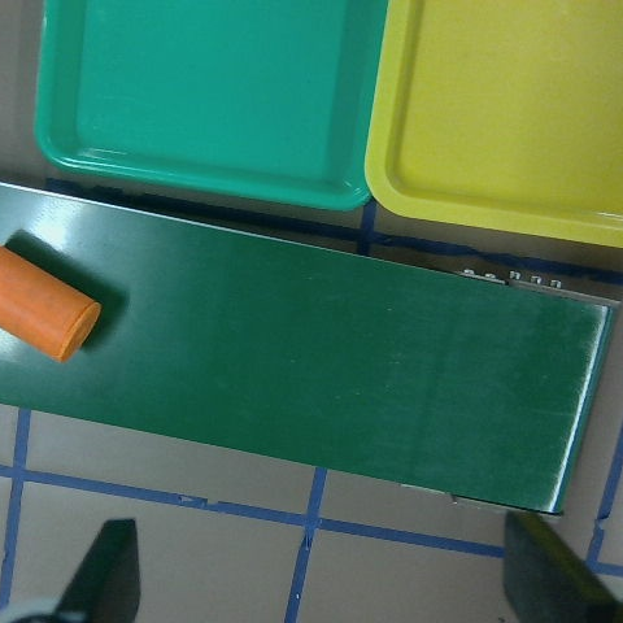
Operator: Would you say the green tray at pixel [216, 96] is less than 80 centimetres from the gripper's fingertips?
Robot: Yes
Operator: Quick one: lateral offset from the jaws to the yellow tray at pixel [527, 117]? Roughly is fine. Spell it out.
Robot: Eighteen centimetres to the right
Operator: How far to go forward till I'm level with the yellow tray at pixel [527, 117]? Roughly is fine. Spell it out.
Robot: Thirty-one centimetres
